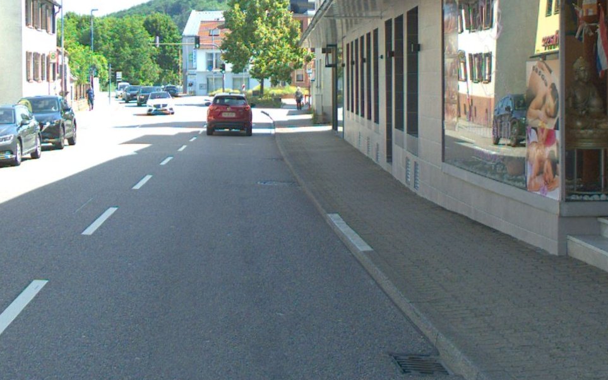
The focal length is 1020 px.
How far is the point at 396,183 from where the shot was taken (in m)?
17.5

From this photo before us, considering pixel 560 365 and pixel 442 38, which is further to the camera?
pixel 442 38

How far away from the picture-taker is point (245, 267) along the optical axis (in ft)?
31.5

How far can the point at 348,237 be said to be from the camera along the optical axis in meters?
11.6

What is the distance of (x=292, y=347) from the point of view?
260 inches

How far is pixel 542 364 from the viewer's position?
587 cm

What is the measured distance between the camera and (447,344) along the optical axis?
6620 mm

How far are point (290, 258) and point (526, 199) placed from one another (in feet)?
7.78

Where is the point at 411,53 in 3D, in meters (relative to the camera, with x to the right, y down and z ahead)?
(1.76, -2.12, 16.70)

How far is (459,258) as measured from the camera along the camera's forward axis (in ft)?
30.8

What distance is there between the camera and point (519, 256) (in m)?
9.41

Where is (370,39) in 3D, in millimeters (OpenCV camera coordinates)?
(1612, -3476, 24691)

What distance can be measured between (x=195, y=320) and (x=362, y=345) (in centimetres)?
127

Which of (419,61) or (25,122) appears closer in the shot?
(419,61)

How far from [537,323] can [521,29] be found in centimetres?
645

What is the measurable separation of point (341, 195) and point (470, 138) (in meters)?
2.59

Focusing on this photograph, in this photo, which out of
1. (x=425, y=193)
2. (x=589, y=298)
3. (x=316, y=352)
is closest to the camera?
(x=316, y=352)

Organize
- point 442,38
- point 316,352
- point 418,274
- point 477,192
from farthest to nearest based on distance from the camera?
point 442,38, point 477,192, point 418,274, point 316,352

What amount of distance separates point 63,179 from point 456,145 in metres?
8.45

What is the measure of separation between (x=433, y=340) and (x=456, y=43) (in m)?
7.67

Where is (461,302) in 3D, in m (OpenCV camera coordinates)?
(1.16, 0.78, 7.71)

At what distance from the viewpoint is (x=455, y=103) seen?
12.8m

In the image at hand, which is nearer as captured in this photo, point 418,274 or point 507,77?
point 418,274
